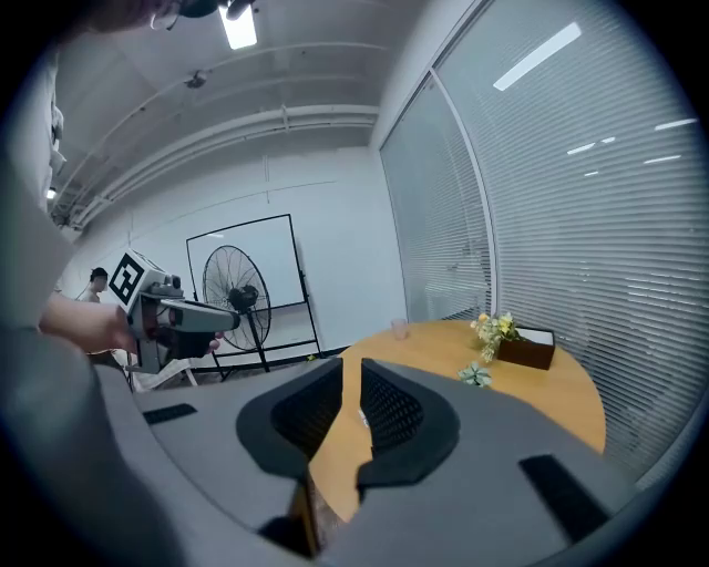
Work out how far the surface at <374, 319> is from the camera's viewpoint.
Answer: 212 centimetres
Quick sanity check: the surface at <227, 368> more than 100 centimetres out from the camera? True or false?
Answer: True
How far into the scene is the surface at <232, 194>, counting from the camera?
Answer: 169 centimetres
